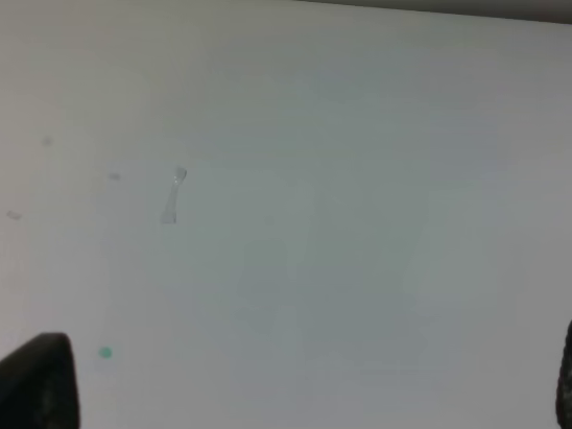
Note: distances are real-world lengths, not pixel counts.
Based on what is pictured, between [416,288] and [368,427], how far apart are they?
0.350 ft

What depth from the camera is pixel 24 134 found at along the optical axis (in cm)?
51.1

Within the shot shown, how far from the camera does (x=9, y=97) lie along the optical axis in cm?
53.3

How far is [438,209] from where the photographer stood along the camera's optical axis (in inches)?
19.27

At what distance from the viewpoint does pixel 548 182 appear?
0.514 m

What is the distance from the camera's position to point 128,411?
0.376 m

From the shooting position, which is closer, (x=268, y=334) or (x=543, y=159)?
(x=268, y=334)

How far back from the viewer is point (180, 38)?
2.010 feet

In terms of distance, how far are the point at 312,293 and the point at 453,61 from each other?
12.24 inches

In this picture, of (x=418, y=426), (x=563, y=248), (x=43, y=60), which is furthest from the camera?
(x=43, y=60)

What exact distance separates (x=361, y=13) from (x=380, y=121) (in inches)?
6.61

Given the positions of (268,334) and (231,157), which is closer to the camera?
(268,334)

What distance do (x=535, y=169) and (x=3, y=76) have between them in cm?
45.4

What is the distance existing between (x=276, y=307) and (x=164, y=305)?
0.242 ft

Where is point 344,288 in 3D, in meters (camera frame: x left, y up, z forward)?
(-0.041, -0.051, 0.438)

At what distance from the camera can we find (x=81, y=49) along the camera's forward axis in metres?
0.587

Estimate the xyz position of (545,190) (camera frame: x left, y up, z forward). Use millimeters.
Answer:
(-207, 19, 508)

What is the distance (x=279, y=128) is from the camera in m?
0.541

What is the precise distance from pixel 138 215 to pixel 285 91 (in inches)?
7.42

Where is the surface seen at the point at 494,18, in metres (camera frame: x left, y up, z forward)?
(-0.219, 0.207, 0.669)

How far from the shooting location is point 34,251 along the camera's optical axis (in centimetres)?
43.4

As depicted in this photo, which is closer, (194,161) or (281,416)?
(281,416)

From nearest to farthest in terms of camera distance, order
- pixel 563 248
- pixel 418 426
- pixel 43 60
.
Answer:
1. pixel 418 426
2. pixel 563 248
3. pixel 43 60
